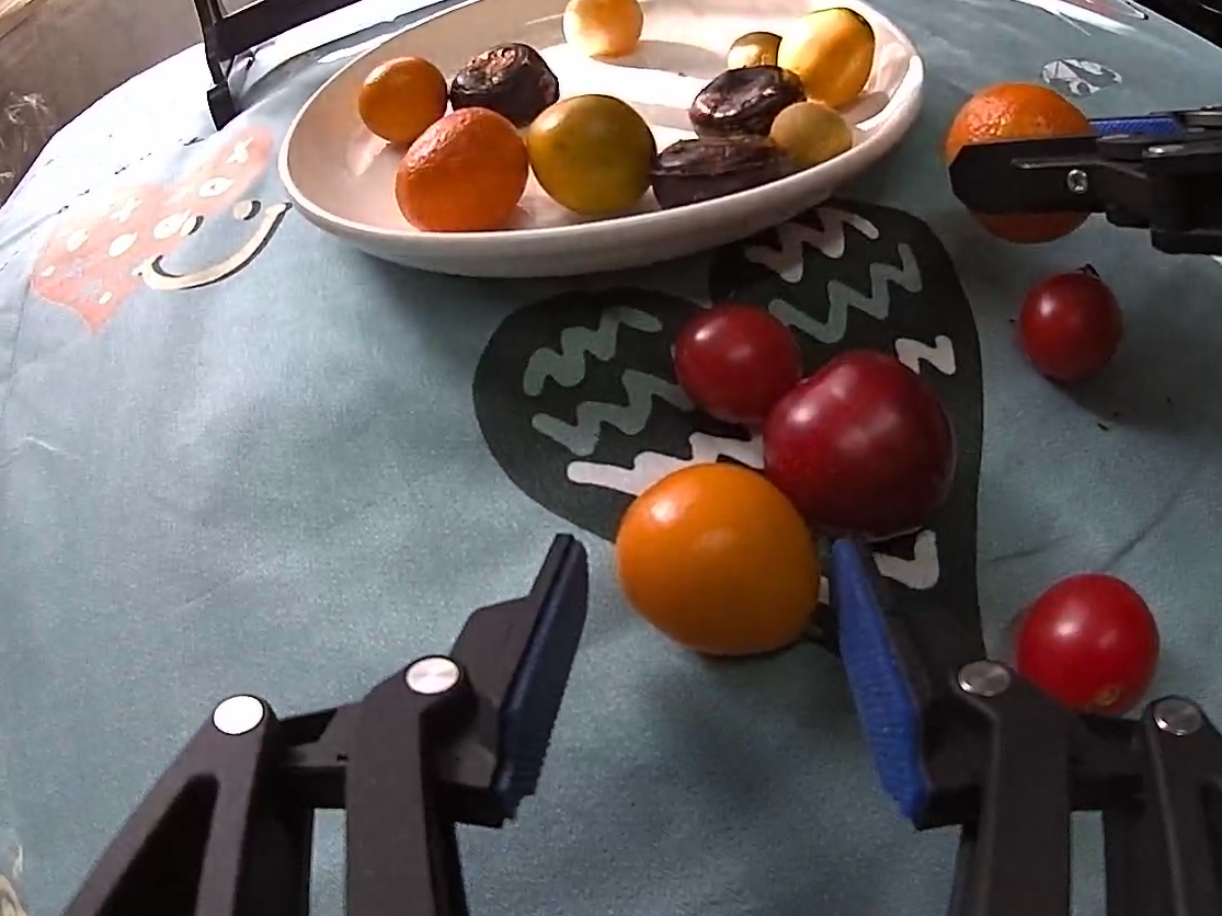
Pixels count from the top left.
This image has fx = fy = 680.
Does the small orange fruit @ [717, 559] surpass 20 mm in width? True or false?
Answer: True
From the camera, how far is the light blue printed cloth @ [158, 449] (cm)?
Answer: 15.8 cm
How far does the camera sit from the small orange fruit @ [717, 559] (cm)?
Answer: 11.5 cm
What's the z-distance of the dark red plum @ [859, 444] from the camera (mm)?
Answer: 125 mm
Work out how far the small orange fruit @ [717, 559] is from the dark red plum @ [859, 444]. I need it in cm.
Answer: 3.5 cm
